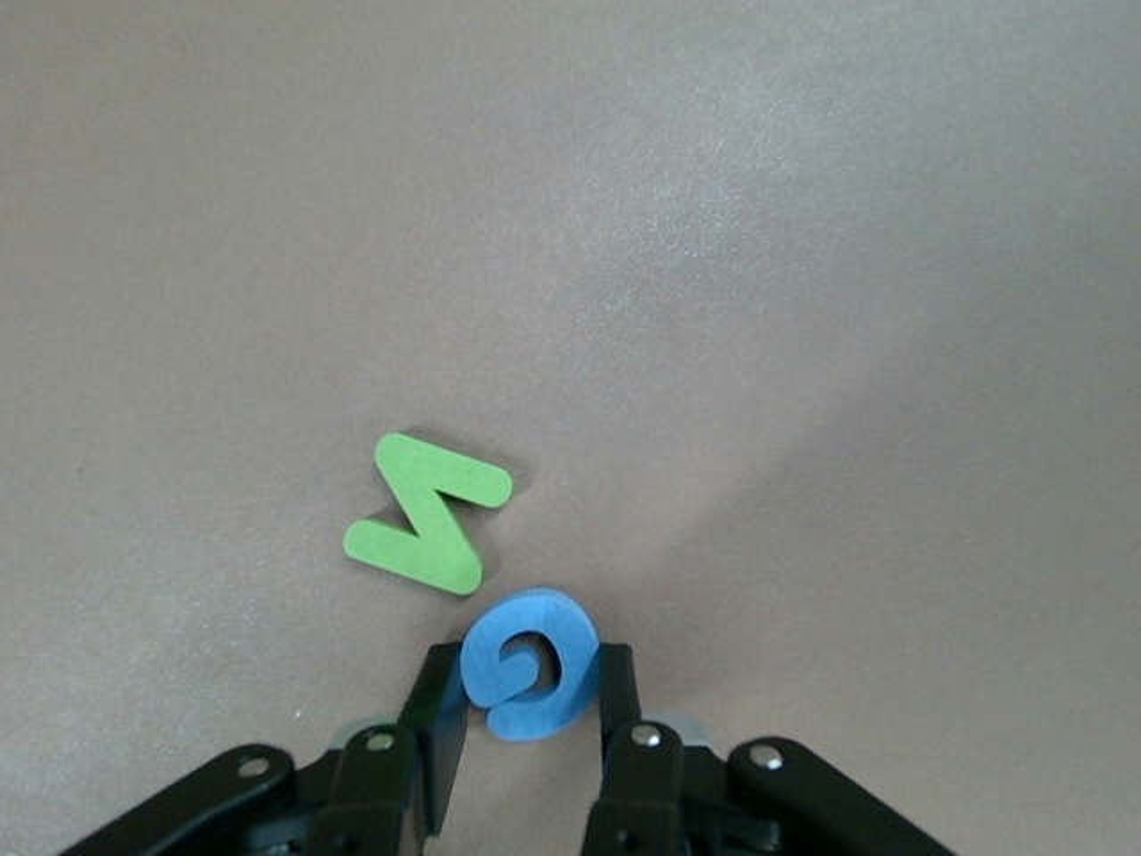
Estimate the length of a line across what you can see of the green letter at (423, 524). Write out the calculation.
Actual size ≈ 2.9 cm
Edges: (406, 575), (449, 452)
Apparent size = √((449 − 406)² + (575 − 452)²) = 130 px
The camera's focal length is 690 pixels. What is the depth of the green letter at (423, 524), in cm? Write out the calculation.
Depth = focal length × actual size / apparent size = 690 × 2.9 / 130 = 15.4 cm
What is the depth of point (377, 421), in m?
0.163
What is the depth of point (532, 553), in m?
0.162
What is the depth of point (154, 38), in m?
0.165
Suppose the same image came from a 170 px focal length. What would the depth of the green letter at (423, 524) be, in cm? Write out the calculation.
Depth = focal length × actual size / apparent size = 170 × 2.9 / 130 = 3.8 cm
